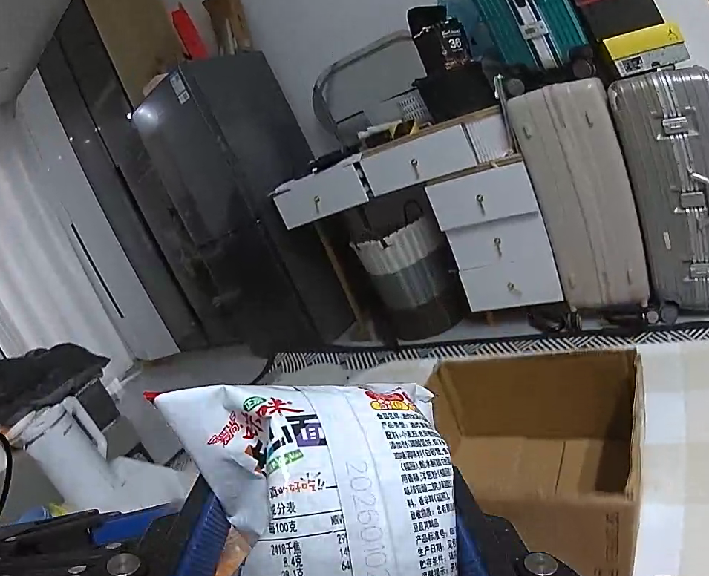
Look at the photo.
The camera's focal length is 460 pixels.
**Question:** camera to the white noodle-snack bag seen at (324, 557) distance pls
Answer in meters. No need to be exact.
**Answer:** ~0.08 m

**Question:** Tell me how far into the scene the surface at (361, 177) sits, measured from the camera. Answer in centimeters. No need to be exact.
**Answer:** ~165 cm

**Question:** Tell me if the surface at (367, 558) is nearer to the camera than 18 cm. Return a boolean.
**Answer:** true

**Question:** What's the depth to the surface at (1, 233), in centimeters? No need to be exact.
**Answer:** ~269 cm

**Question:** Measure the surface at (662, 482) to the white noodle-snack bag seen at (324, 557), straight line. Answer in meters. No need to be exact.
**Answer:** ~0.38 m

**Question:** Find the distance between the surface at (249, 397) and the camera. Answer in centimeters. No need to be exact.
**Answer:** ~11 cm

